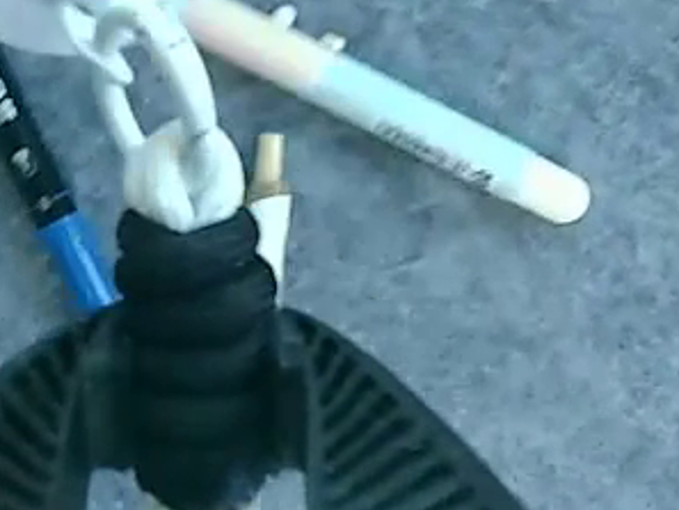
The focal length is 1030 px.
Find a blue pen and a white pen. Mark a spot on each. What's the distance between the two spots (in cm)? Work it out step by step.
Blue pen: pixel (65, 227), depth ≈ 22.3 cm
White pen: pixel (403, 117), depth ≈ 22.2 cm
Gap in the image plane ≈ 7.7 cm
Depth gap = 22.3 − 22.2 = 0.1 cm
Distance = √(gap in the image plane² + depth gap²) = √(7.7² + 0.1²) = 7.7 cm
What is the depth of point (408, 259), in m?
0.23
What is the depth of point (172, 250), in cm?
11.5
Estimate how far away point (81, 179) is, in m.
0.23
